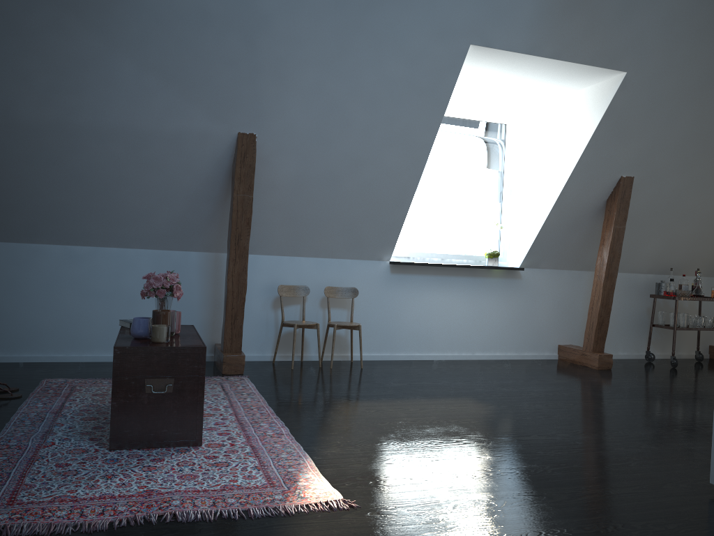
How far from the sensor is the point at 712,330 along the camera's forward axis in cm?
657

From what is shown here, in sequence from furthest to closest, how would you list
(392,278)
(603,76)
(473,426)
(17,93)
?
(392,278), (603,76), (17,93), (473,426)

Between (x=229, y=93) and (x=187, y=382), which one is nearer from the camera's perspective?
(x=187, y=382)

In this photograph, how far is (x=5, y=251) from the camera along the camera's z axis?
4.90 meters

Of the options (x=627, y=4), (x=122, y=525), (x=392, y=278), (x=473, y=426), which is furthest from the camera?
(x=392, y=278)

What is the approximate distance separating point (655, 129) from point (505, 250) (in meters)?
1.83

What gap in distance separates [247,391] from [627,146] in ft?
13.0

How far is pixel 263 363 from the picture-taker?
545 centimetres

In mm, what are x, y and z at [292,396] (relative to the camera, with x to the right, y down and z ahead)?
(-440, 873, 4220)

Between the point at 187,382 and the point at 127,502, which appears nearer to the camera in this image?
the point at 127,502

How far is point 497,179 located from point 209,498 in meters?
21.6

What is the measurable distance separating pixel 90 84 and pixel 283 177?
1559mm

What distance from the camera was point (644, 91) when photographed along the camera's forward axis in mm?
5212

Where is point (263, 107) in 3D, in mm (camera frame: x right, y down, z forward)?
(-695, -1185, 4579)

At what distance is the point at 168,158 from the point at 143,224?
67 cm

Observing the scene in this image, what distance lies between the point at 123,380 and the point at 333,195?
2.77 meters

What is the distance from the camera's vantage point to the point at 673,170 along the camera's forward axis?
592 cm

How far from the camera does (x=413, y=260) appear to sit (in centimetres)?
623

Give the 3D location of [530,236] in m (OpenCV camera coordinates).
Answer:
(1.75, -0.31, 6.22)

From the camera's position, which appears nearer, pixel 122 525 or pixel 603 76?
pixel 122 525

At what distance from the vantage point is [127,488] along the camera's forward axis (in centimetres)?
245

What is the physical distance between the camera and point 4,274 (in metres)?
4.90

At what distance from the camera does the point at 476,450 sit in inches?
125
